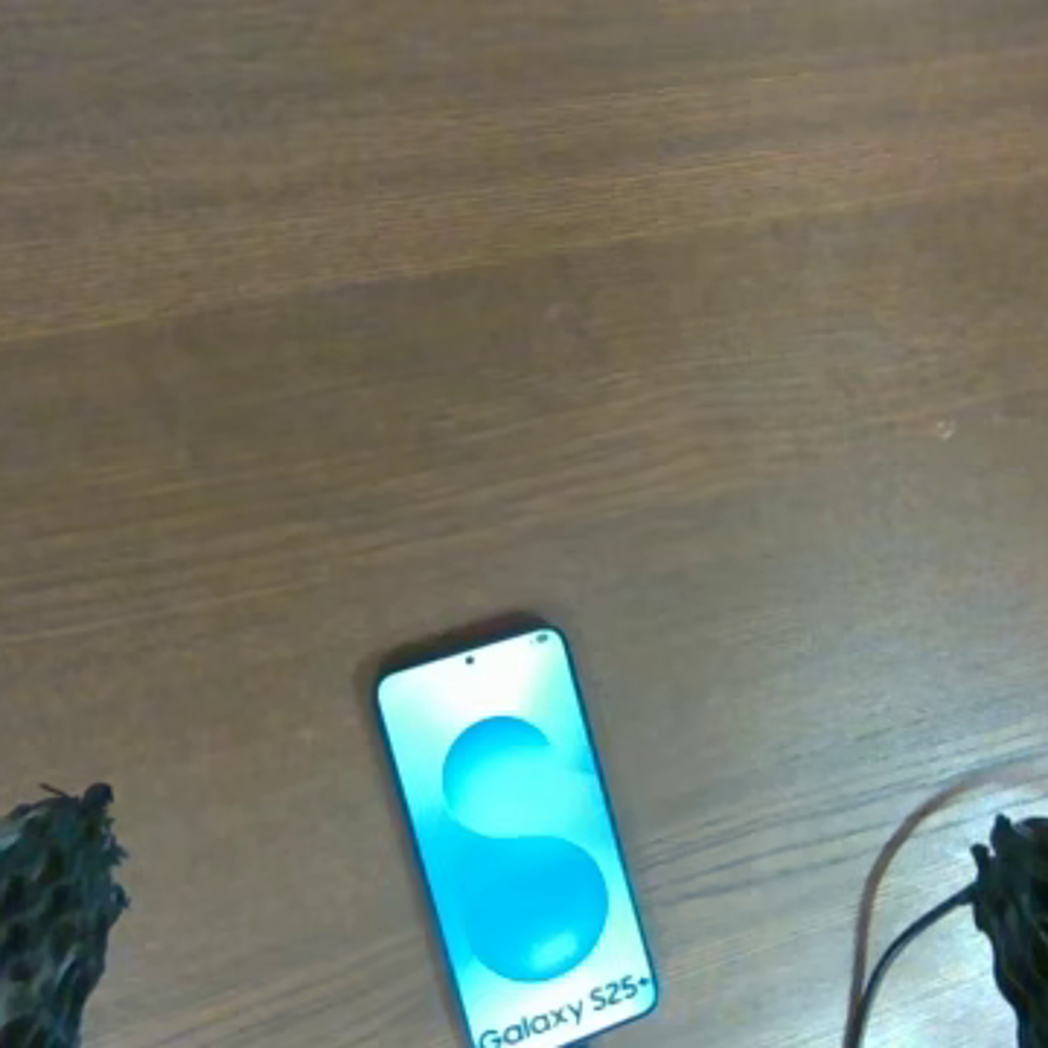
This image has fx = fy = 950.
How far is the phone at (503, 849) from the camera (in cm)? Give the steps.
True size ~ 7.3 cm
Opposite edges: (424, 871), (612, 819)
Apparent size = sqrt((612 - 424)**2 + (871 - 819)**2) = 195 px
Distance = focal length * true size / apparent size = 950 * 7.3 / 195 = 35.6 cm
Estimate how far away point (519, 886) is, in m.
0.352
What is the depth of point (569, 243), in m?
0.373
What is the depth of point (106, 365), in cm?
32.9
